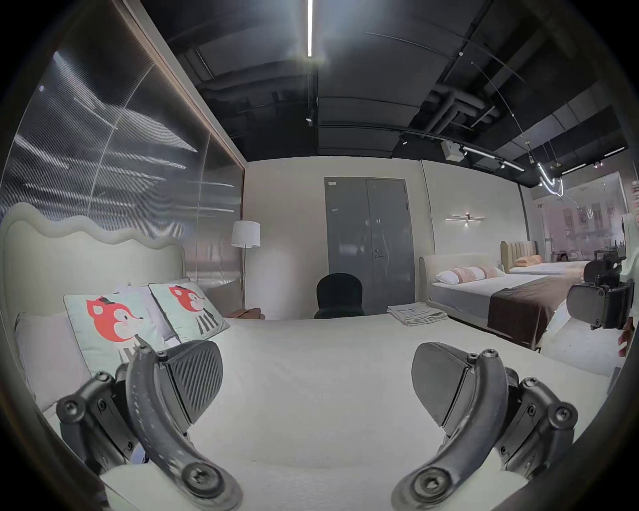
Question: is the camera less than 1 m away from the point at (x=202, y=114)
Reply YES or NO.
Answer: NO

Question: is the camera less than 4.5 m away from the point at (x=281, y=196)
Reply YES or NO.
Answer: YES

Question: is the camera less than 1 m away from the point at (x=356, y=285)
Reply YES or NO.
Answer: NO

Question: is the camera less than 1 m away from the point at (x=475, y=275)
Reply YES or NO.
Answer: NO

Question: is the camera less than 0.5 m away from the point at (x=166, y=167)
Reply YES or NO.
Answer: NO

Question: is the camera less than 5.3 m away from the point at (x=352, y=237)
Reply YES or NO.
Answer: YES

